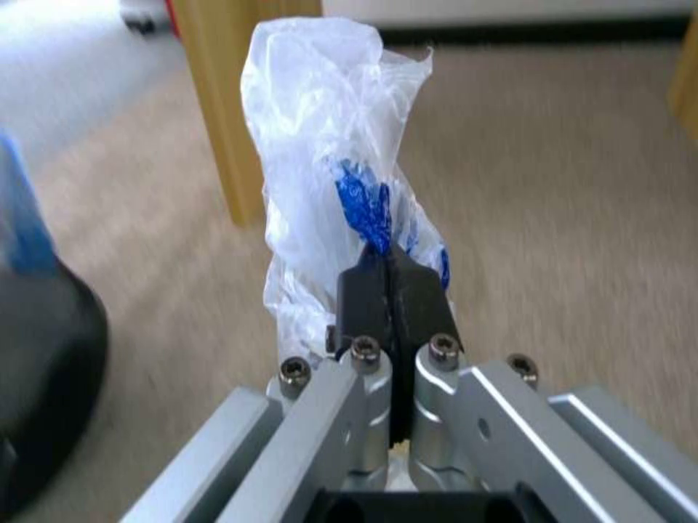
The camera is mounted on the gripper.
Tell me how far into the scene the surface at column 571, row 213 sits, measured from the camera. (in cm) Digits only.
49.7
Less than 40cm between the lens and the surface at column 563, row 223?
No
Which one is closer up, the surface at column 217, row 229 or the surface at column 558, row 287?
surface at column 558, row 287
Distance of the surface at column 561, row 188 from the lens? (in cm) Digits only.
53.6
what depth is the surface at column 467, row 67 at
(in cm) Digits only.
88.4
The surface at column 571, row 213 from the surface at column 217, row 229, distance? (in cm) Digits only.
54.0
